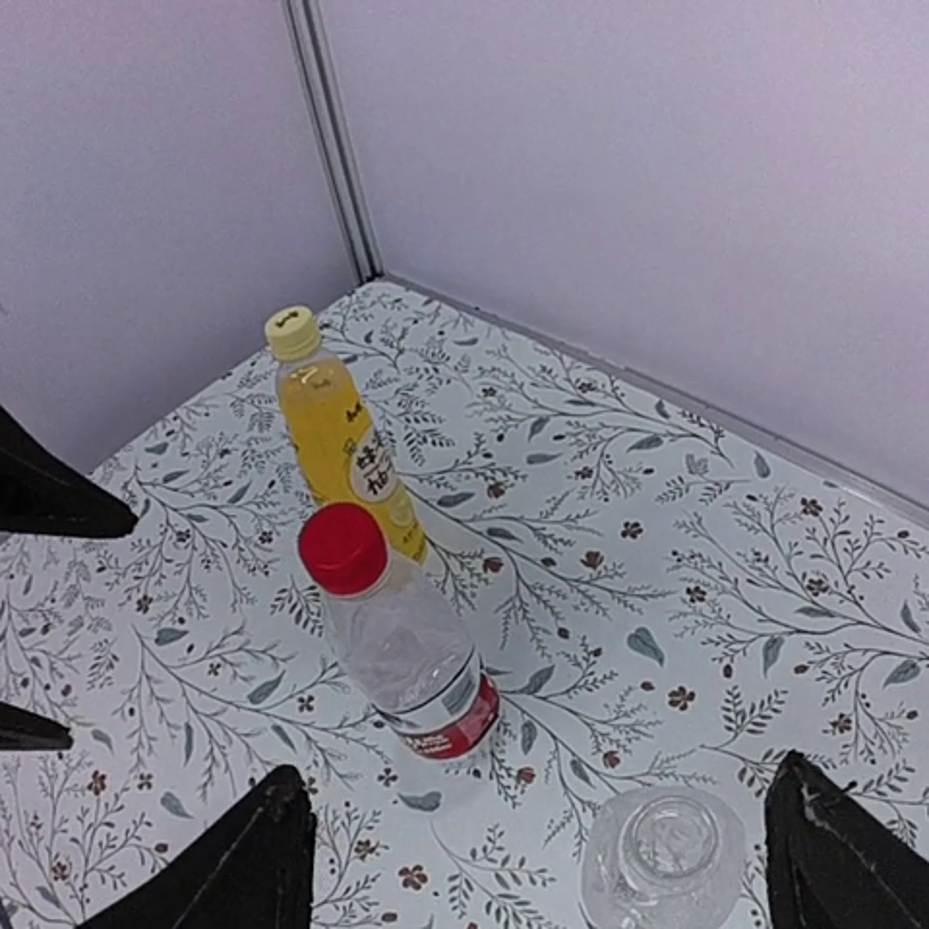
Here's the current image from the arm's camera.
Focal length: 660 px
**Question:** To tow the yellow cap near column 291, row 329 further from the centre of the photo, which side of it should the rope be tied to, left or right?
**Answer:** left

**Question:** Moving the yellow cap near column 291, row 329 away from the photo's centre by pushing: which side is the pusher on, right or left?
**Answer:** right

